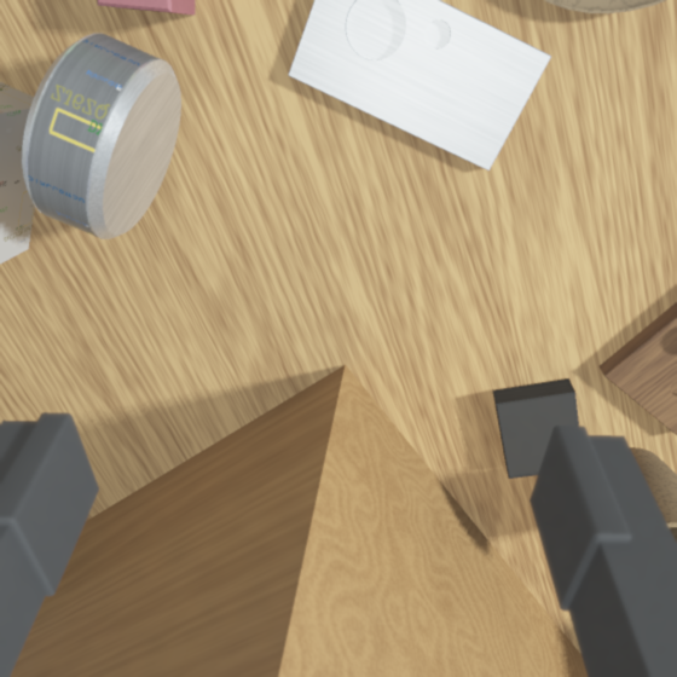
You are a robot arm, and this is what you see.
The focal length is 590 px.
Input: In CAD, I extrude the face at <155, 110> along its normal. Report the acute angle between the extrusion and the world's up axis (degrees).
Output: 90
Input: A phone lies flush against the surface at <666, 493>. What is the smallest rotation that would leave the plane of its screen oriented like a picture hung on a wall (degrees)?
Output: 4
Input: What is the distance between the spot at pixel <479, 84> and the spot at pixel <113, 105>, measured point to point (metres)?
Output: 0.162
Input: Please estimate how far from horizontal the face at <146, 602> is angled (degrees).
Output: 90
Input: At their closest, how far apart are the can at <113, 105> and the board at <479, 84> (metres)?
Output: 0.051
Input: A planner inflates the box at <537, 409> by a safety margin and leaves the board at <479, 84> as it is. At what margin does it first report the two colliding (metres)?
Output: 0.130
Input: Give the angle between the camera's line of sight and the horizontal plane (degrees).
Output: 63
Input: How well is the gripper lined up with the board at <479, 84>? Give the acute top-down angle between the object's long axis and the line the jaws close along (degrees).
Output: 22
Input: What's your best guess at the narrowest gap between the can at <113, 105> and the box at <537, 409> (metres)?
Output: 0.219
